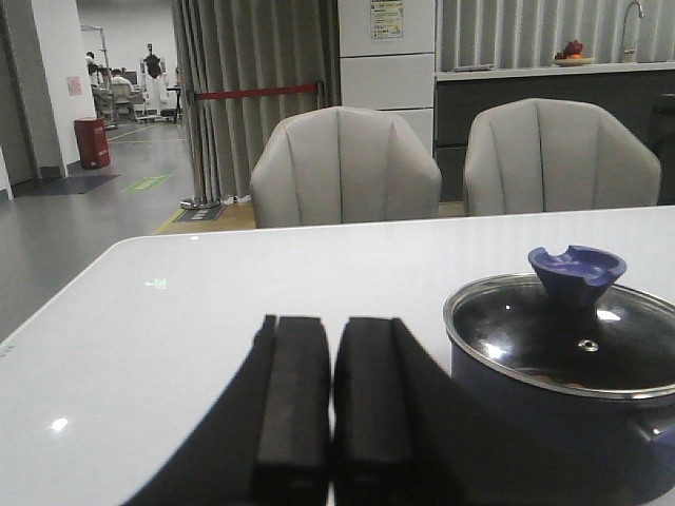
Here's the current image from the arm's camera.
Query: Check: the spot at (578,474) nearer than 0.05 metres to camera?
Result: Nope
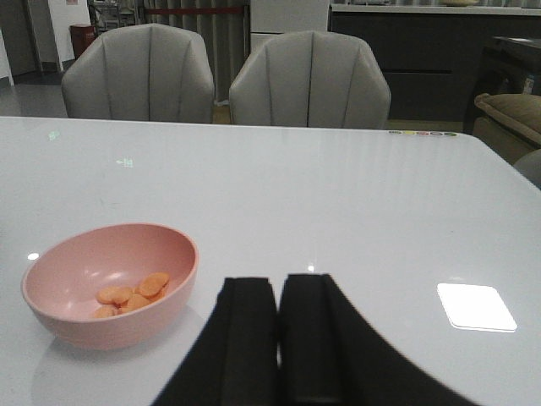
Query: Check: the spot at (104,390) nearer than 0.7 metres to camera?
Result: Yep
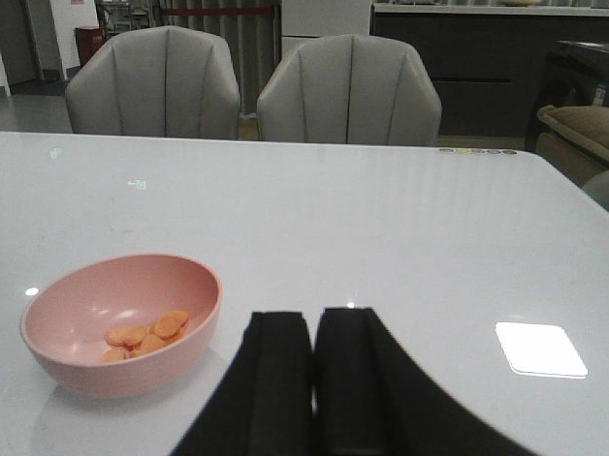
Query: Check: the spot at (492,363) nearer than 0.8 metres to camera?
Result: Yep
